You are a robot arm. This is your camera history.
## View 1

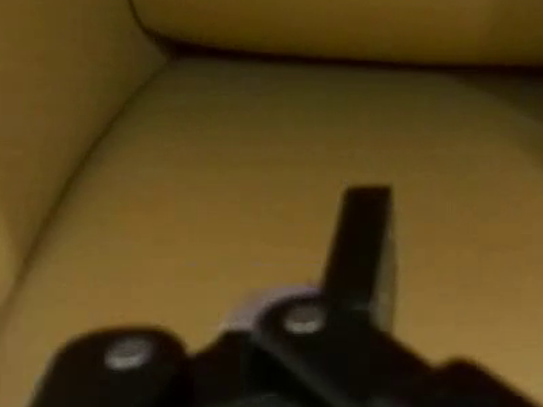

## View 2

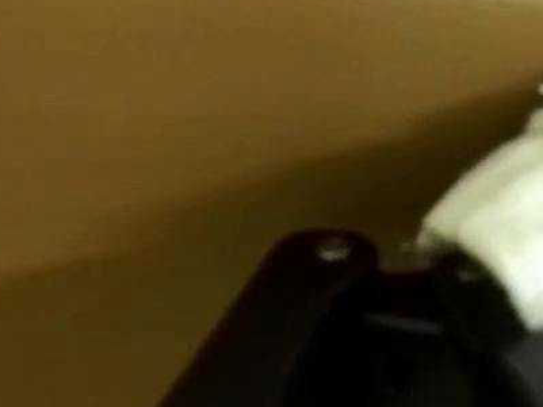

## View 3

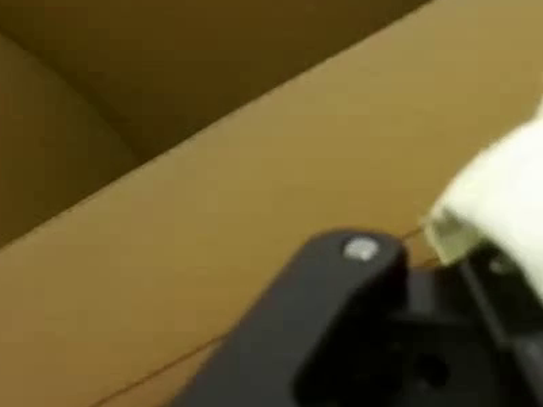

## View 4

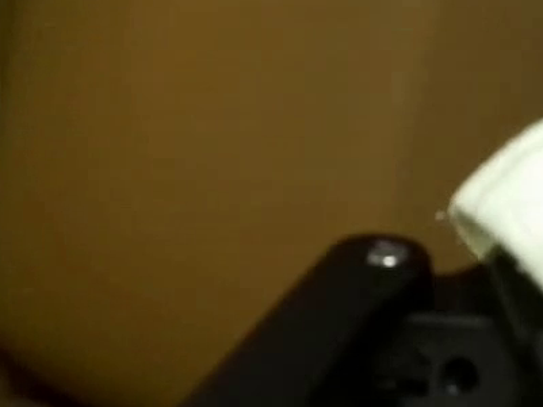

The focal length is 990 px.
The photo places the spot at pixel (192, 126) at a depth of 56.4 cm.
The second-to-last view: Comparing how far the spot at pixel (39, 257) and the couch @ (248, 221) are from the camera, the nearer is the couch @ (248, 221).
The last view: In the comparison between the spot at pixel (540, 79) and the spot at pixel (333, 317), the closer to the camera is the spot at pixel (333, 317).
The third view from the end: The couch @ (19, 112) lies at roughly 12.5 cm from the camera.
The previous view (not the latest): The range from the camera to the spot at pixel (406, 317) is 12.8 cm.
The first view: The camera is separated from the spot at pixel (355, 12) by 86.2 cm.
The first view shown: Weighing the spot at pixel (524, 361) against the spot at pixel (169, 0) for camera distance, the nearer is the spot at pixel (524, 361).
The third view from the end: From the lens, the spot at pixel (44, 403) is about 17.5 cm away.
